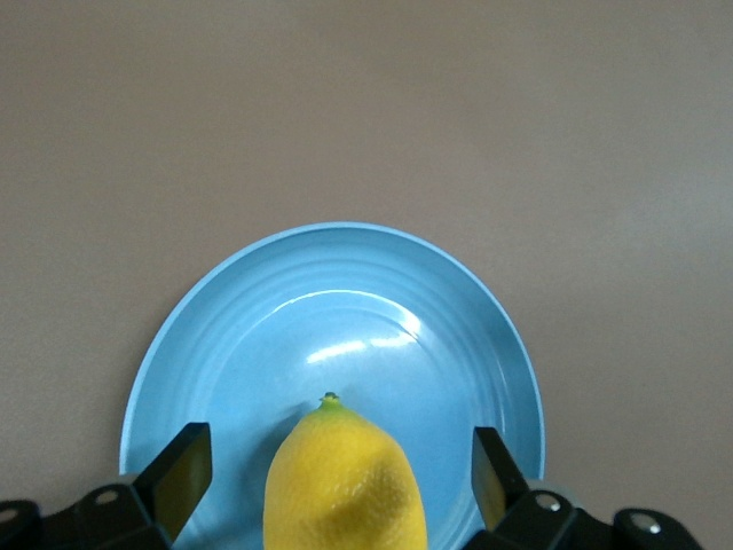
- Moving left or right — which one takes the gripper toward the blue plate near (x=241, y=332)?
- left
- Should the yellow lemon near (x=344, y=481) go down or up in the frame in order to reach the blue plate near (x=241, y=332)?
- up
